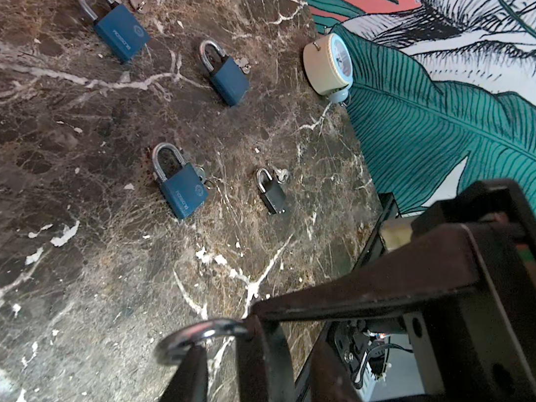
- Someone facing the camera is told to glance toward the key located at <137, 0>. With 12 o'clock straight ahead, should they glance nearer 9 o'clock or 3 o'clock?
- 3 o'clock
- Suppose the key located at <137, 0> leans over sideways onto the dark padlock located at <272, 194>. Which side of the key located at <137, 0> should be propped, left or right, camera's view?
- right
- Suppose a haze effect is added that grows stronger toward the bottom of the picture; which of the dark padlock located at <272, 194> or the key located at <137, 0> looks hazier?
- the dark padlock
